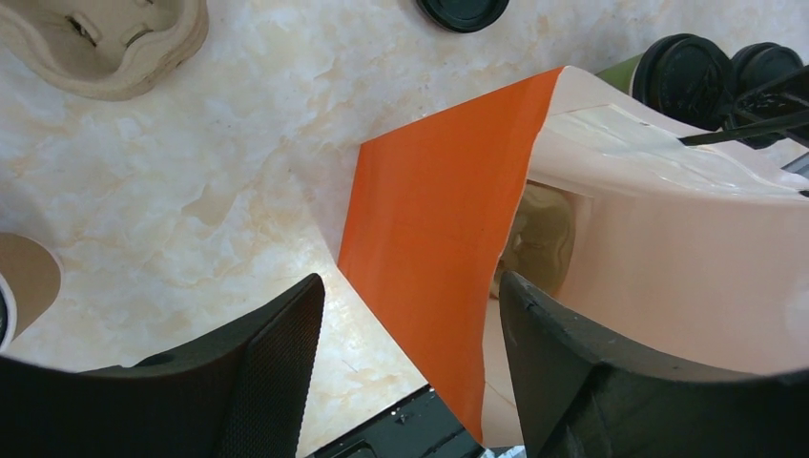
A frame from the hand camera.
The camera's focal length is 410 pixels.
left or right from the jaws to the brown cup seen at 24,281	left
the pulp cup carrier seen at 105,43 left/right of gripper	left
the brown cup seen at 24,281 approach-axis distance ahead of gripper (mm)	55
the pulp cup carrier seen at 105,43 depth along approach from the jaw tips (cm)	18.5
